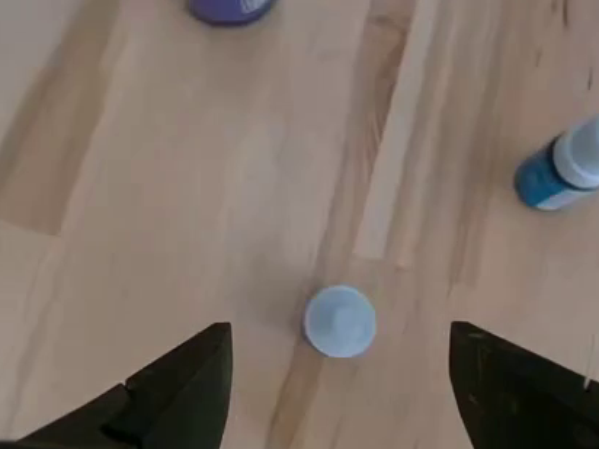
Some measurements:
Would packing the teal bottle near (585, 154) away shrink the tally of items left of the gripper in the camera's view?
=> no
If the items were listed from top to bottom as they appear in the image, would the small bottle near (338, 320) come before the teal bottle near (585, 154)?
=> no
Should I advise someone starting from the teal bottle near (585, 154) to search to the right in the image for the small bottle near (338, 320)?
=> no
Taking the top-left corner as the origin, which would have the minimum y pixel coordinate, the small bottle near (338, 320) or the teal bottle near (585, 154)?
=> the teal bottle
